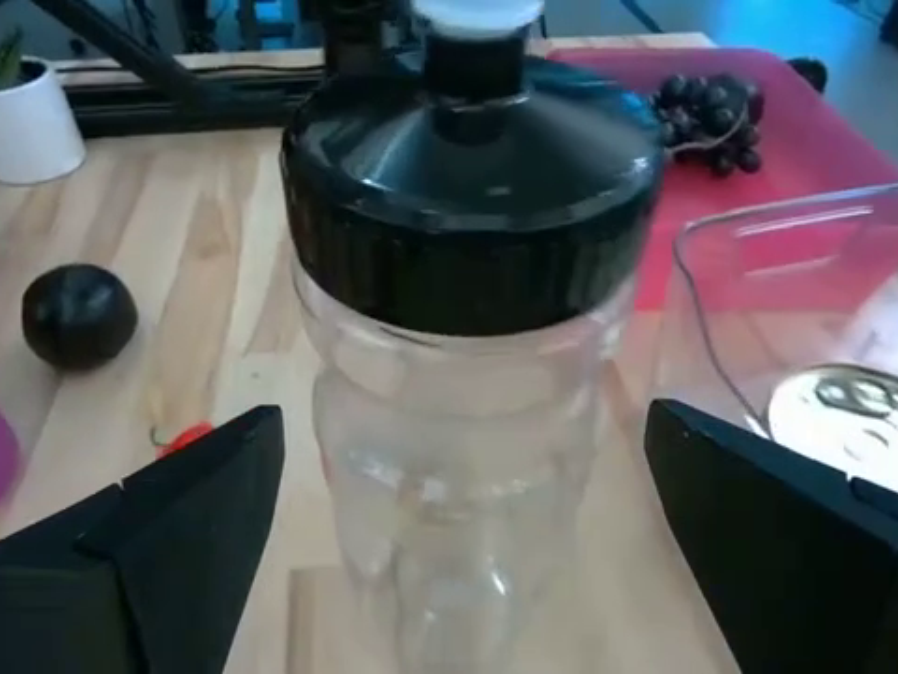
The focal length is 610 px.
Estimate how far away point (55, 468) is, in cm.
29.4
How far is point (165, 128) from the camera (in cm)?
53.8
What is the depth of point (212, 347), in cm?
35.2
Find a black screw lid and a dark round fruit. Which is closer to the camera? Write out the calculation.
Black screw lid: at (534, 240), depth ≈ 8.1 cm
Dark round fruit: at (77, 302), depth ≈ 31.8 cm
Compare the depths: 8.1 < 31.8
Closer to the camera: black screw lid
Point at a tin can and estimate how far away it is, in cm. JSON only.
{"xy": [855, 418], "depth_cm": 25.7}
